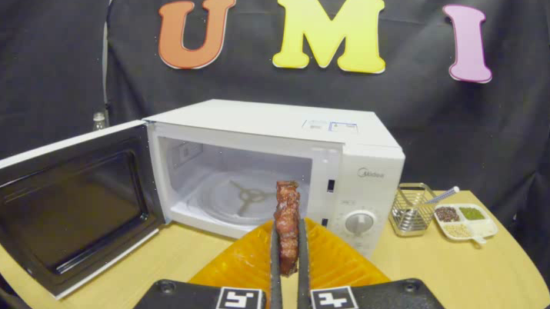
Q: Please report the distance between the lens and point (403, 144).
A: Roughly 70.1 centimeters
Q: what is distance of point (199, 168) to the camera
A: Roughly 61.9 centimeters
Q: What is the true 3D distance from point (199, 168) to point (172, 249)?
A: Roughly 26.0 centimeters
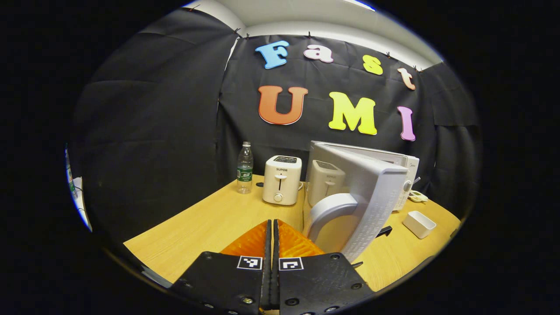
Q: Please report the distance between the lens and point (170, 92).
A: Roughly 46.8 centimeters
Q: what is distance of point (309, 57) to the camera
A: Roughly 73.6 centimeters
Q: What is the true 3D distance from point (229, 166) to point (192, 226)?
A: Roughly 62.9 centimeters
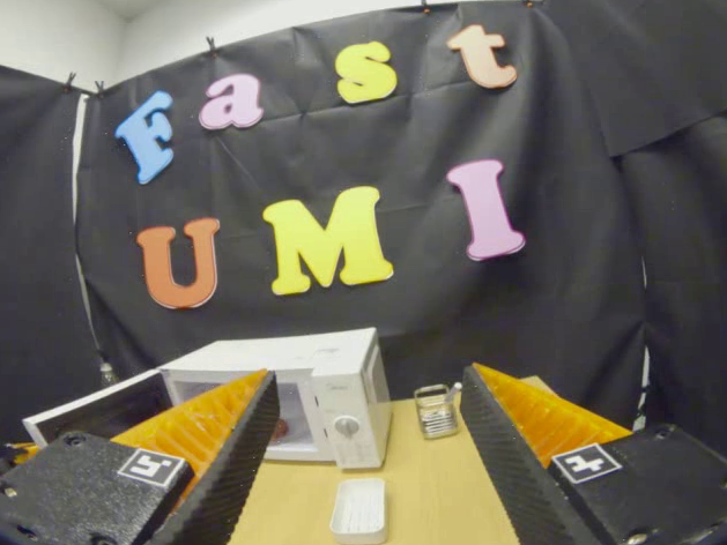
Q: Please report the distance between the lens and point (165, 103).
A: Roughly 106.4 centimeters
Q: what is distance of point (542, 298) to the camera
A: Roughly 95.8 centimeters
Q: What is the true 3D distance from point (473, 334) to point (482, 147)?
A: Roughly 60.4 centimeters
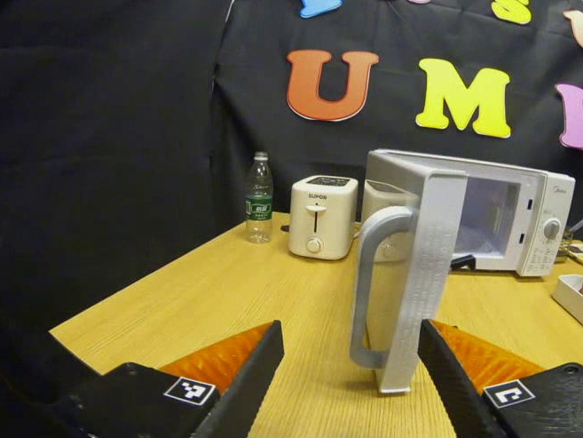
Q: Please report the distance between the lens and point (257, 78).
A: Roughly 86.0 centimeters
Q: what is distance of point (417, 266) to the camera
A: Roughly 16.6 centimeters
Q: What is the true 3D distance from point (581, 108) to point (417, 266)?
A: Roughly 110.2 centimeters
